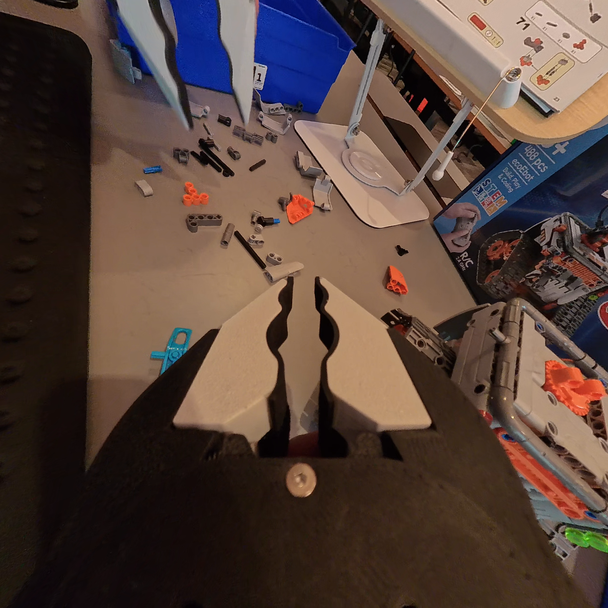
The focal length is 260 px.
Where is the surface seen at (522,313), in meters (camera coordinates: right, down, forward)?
(0.133, 0.006, 0.155)

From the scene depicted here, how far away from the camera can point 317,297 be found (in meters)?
0.130

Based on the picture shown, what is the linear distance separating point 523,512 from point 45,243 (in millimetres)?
247

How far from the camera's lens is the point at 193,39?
0.303 meters

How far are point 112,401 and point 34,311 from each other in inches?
2.59

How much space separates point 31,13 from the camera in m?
0.287

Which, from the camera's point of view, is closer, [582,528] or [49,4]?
[582,528]

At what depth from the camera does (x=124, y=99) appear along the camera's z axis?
278 millimetres

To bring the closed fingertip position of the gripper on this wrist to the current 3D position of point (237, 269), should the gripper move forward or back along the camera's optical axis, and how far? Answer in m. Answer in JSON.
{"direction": "forward", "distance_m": 0.079}

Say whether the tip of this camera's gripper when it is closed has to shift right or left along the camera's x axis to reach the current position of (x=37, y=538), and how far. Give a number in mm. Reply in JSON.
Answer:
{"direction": "left", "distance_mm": 112}

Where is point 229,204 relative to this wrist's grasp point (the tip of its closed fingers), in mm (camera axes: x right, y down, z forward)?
(-78, -88, 113)

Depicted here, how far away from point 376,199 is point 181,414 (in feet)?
1.271

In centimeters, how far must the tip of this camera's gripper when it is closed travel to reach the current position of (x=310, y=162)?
27.0

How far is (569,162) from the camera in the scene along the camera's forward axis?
270mm

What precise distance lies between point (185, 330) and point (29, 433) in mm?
89

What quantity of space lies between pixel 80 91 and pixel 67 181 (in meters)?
0.123

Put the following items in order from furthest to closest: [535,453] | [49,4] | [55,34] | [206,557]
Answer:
[49,4] > [55,34] > [535,453] > [206,557]

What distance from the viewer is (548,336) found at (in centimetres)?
16.2

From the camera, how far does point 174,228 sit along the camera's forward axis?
0.226 meters

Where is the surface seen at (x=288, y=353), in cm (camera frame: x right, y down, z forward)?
(-1.2, 4.1, 21.1)

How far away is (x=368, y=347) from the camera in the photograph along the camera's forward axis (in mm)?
86

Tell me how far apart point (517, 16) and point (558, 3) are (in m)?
0.033

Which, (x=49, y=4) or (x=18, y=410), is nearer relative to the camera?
(x=18, y=410)

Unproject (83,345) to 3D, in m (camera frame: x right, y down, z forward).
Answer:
(-0.132, 0.025, 0.153)

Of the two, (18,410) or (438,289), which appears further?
(438,289)

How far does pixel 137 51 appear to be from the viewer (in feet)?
0.973

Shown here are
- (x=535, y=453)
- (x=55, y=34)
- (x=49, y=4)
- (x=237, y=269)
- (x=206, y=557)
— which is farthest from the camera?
(x=49, y=4)
